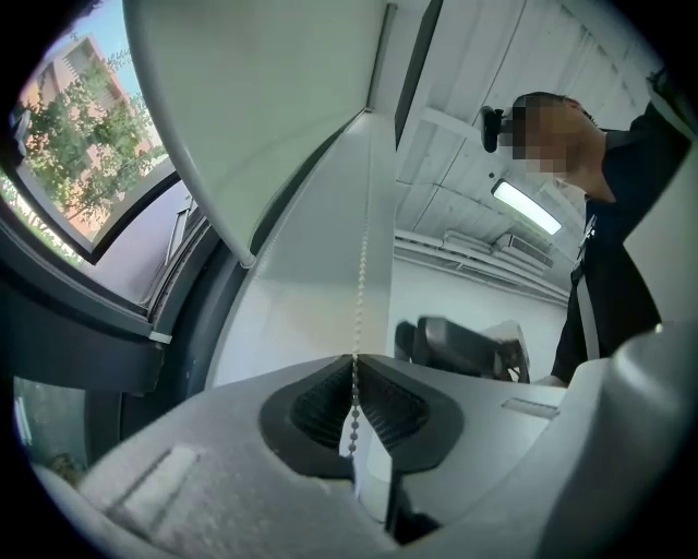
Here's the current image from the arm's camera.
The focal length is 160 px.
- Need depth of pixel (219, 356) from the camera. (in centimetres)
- Approximately 17.8 cm
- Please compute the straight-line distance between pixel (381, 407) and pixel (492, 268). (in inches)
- Approximately 101.4 in
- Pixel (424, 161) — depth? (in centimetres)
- Approximately 124.8 cm
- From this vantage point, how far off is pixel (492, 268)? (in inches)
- Approximately 70.6 in
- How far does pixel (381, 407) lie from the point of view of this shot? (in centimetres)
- Approximately 7.7 cm
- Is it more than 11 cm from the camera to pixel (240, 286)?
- Yes
